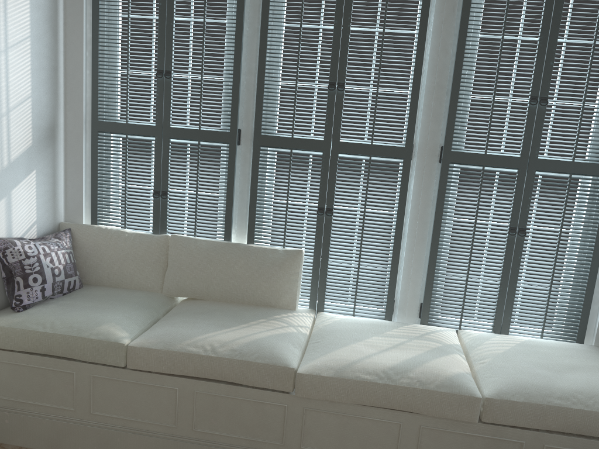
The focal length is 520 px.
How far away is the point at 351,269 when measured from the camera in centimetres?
291

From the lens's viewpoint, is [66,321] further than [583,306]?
No

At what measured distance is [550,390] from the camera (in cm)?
219

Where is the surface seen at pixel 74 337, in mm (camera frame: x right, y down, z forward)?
(-1034, 520, 2384)

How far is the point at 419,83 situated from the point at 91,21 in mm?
1858

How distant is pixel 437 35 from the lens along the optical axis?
8.79 feet

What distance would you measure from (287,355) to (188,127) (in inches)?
56.8

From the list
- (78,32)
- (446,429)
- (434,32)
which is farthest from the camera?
(78,32)

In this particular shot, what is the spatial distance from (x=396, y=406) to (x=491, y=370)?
0.50 m

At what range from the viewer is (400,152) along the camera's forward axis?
9.03ft

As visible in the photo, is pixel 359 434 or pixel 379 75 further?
pixel 379 75

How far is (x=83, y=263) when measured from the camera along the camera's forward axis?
2989mm

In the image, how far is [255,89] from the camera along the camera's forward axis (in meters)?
2.87

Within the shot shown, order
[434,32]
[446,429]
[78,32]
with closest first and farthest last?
[446,429] < [434,32] < [78,32]

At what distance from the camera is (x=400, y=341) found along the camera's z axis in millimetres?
2533

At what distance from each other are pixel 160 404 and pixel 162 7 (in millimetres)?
2050

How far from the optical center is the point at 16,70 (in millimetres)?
2580

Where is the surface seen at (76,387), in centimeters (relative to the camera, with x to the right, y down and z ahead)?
(-104, 77, 243)

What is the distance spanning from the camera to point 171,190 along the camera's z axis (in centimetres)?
299

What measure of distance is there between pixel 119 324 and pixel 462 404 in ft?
5.21

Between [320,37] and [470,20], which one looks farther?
[320,37]

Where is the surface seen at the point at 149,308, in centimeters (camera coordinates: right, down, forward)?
(-79, 44, 273)

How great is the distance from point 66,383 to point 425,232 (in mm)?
1968
